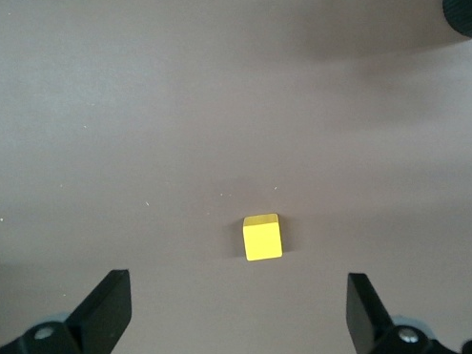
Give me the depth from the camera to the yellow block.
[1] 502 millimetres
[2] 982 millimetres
1
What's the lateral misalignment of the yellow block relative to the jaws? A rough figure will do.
right: 9 millimetres
